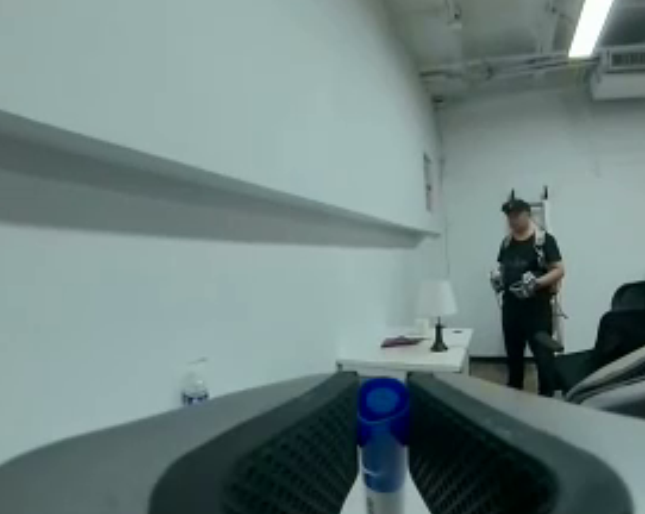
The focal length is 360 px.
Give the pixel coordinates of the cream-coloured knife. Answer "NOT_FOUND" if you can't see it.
NOT_FOUND
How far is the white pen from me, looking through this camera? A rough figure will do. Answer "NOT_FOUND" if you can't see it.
117mm.
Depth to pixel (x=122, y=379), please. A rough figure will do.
715mm.
